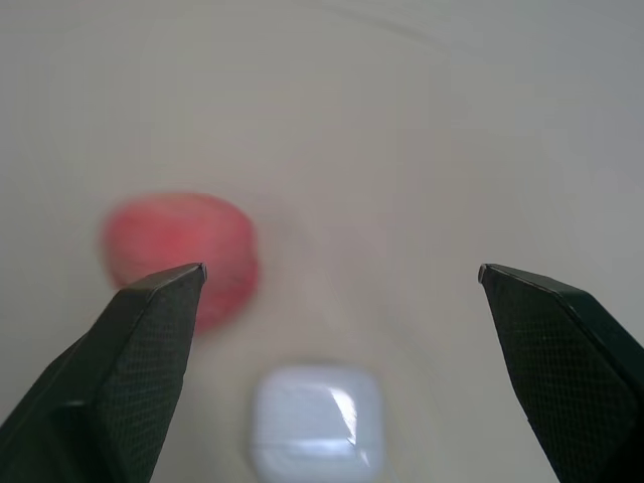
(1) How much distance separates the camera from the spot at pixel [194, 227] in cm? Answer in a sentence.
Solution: Relative to the camera, the spot at pixel [194, 227] sits at a depth of 14.9 cm.
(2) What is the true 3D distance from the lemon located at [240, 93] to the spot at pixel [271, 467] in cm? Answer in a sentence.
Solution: I can't tell, because I don't see any lemon.
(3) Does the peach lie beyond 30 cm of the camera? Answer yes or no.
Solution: No.
